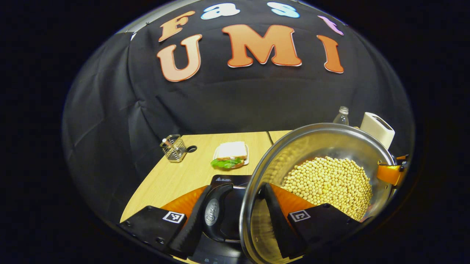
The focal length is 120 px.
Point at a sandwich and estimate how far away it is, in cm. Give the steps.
Position in the image: (230, 155)
Opposite edges: (215, 156), (247, 154)
Apparent size = sqrt((247 - 215)^2 + (156 - 154)^2) = 32 px
Real size: about 11.2 cm
Depth = focal length * real size / apparent size = 120 * 11.2 / 32 = 42.0 cm
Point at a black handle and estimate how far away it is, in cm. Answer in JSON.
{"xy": [216, 196], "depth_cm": 10.9}
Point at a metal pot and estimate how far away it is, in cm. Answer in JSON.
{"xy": [292, 147], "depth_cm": 16.5}
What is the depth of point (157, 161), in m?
0.660
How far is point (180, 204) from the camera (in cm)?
8.5
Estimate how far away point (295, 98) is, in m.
0.456
